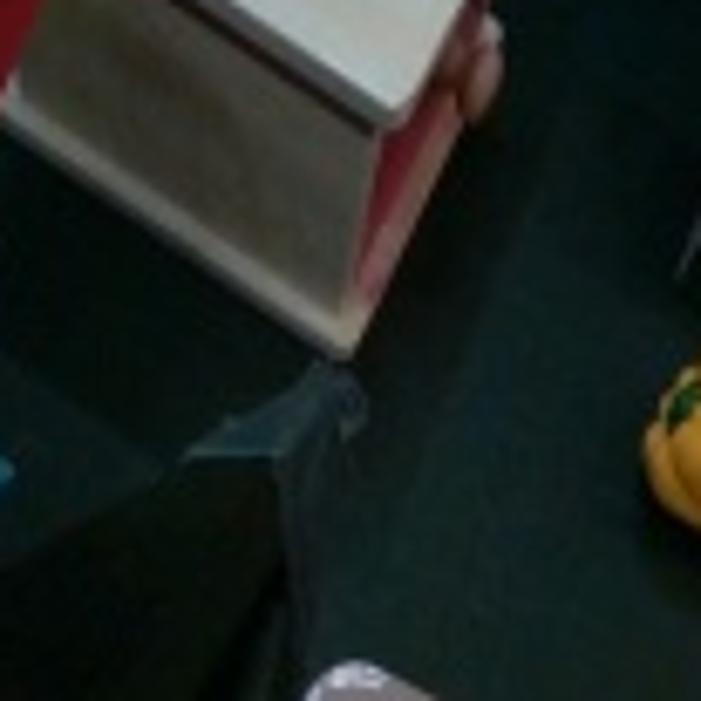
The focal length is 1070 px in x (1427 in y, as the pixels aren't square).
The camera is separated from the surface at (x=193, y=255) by 41.3 cm.
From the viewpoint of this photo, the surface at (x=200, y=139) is 38.1 cm away.
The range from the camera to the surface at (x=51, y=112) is 41.5 cm.
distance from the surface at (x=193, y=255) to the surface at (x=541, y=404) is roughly 13.8 cm
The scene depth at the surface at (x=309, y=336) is 40.6 cm.
